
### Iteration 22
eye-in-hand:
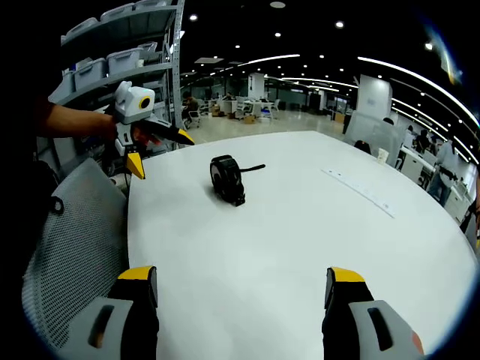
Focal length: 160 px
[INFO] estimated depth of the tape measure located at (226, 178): 31 centimeters

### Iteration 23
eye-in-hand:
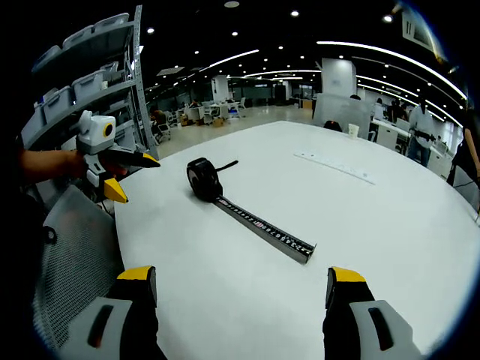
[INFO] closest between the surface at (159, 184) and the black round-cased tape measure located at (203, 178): the black round-cased tape measure located at (203, 178)

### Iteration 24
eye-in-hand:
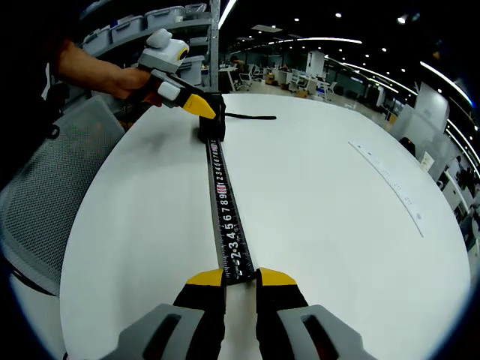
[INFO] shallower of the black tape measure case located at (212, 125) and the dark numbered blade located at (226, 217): the dark numbered blade
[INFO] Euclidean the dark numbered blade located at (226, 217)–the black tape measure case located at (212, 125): 17 centimeters
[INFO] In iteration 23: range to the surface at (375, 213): 26 centimeters

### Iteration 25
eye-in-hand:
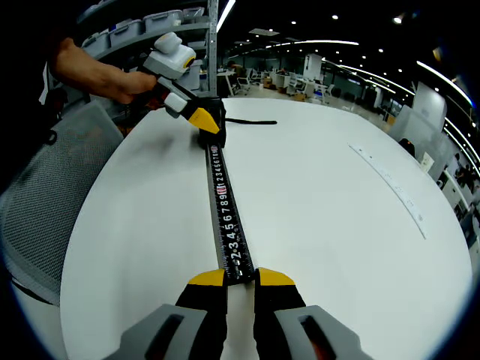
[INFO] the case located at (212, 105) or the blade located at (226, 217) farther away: the case
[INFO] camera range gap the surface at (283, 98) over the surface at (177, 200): 349 centimeters
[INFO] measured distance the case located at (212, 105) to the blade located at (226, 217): 19 centimeters

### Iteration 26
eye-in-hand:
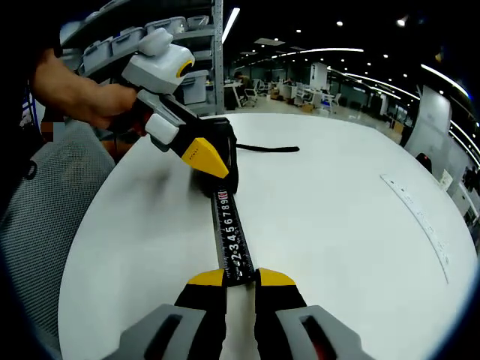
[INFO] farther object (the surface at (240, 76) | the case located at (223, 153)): the surface at (240, 76)

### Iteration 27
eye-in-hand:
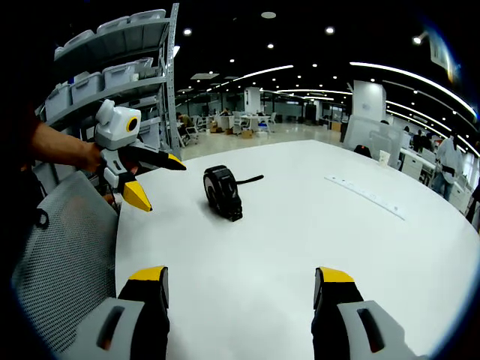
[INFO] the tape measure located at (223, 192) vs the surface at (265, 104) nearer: the tape measure located at (223, 192)
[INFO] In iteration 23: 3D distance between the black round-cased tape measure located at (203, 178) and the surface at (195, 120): 533 centimeters
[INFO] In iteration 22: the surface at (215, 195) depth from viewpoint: 36 centimeters
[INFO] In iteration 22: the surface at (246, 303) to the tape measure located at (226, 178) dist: 23 centimeters
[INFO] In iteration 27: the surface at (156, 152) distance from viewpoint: 27 centimeters
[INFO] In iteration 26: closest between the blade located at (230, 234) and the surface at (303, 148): the blade located at (230, 234)
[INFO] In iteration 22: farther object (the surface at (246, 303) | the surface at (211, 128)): the surface at (211, 128)
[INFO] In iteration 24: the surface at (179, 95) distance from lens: 17 centimeters
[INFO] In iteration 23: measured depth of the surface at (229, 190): 37 centimeters
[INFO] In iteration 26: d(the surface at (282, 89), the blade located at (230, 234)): 546 centimeters
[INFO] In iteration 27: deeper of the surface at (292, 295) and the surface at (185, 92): the surface at (185, 92)
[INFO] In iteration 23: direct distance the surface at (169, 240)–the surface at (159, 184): 25 centimeters
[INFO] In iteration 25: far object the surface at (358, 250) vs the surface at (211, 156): the surface at (211, 156)
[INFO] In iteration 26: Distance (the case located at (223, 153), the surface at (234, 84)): 412 centimeters
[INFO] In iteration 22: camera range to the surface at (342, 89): 410 centimeters
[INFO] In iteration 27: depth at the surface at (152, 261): 20 centimeters
